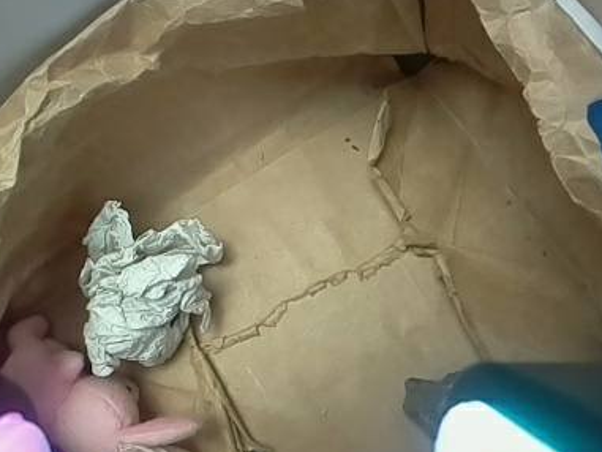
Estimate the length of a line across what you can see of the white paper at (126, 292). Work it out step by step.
Physical size: about 5.6 cm
Edge pixels: (79, 284), (210, 307)
Size in the image = sqrt((210 - 79)^2 + (307 - 284)^2) = 133 px
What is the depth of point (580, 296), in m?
0.214
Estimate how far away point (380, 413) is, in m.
0.217
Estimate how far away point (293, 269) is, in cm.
23.7
